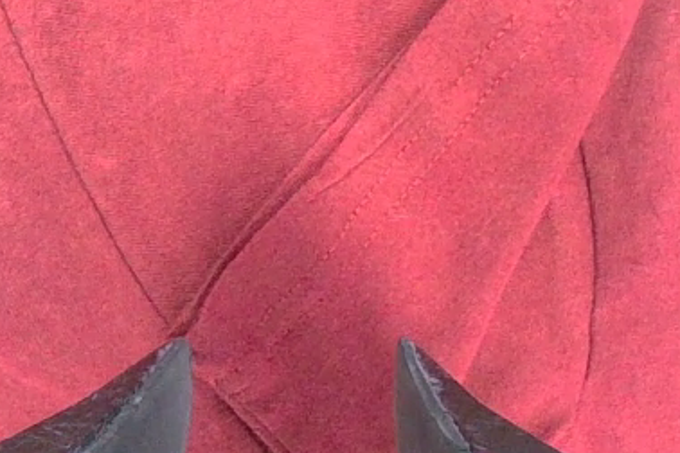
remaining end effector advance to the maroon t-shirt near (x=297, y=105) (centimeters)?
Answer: 5 centimeters.
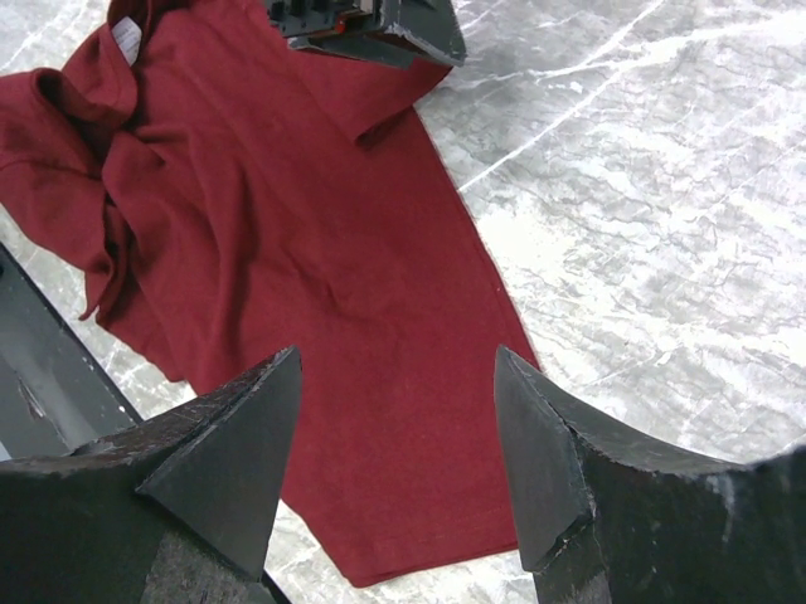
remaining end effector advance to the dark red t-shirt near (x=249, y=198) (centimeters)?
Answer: 22 centimeters.
